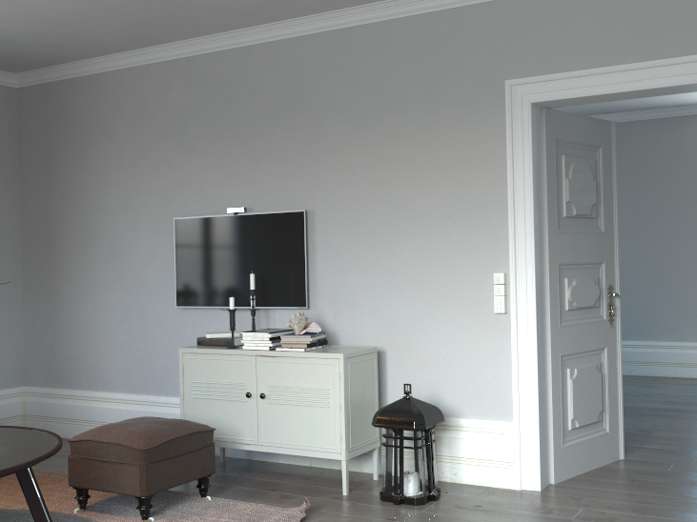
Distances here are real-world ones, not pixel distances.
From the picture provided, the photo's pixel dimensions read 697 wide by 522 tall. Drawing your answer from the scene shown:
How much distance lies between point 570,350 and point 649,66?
1601 mm

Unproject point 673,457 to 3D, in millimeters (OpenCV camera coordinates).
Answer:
(1986, 1203, 5115)

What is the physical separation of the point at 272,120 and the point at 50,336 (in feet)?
8.28

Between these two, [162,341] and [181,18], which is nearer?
[181,18]

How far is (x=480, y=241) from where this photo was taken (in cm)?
465

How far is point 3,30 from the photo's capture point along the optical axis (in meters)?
5.30

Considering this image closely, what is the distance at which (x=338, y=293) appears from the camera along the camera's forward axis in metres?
5.12

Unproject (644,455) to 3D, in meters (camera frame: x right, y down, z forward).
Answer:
(1.83, 1.21, 5.19)

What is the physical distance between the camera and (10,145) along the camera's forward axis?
6.52m

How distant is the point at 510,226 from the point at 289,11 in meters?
1.85

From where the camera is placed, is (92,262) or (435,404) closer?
(435,404)

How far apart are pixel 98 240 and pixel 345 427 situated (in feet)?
8.66

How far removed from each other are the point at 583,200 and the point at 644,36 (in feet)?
3.33

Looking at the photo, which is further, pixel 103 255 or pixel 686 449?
pixel 103 255

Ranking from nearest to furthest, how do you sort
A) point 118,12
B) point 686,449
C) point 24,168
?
point 118,12 < point 686,449 < point 24,168

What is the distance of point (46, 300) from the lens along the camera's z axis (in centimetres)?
644

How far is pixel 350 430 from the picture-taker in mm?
4543

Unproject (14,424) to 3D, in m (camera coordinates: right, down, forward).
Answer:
(-2.51, 1.23, 6.44)

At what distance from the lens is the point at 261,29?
17.4ft

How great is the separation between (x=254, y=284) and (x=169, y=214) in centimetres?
111

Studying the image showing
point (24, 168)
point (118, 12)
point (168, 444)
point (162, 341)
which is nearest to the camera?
point (168, 444)

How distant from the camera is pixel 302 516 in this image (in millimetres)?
4047

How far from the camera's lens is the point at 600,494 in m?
4.36
